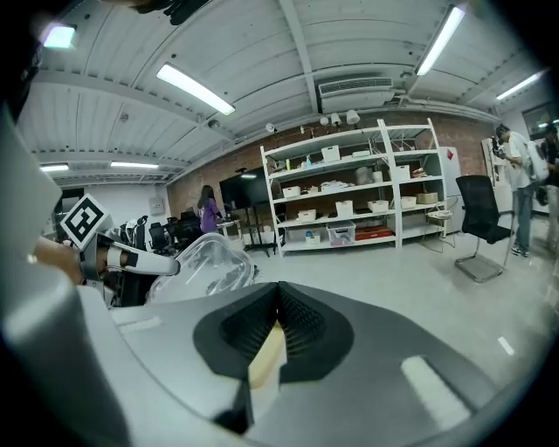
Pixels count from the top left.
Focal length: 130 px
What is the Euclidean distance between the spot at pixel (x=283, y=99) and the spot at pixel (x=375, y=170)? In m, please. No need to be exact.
Around 2.3 m.
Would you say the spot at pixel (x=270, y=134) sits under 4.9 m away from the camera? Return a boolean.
True
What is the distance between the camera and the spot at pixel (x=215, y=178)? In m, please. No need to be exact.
Around 3.4 m.
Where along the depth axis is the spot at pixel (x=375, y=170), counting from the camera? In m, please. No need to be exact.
Around 2.2 m.
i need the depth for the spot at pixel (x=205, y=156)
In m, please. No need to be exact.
Around 3.4 m.
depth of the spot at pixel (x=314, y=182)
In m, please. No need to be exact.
Around 2.6 m.
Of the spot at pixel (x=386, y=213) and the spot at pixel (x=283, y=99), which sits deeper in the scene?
The spot at pixel (x=283, y=99).
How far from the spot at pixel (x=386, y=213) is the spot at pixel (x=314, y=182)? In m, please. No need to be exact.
Around 1.5 m.
